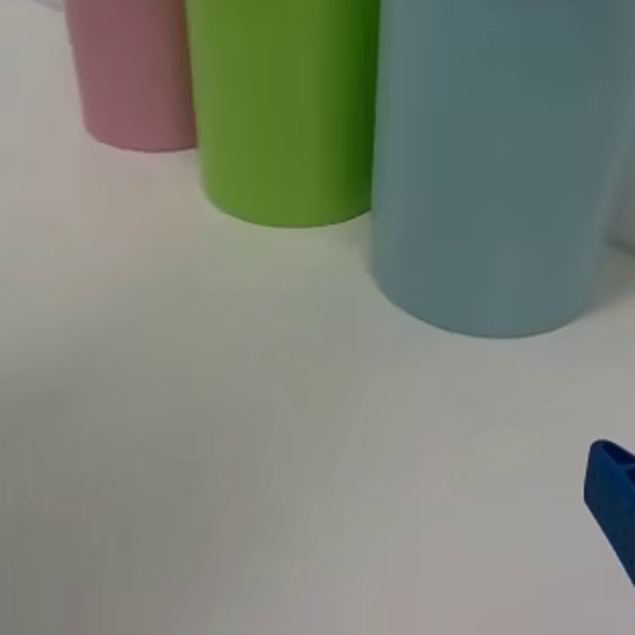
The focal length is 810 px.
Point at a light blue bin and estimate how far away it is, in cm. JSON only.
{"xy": [513, 84], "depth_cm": 39.6}
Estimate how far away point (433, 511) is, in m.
0.386
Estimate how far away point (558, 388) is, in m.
0.455
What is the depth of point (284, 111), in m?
0.539
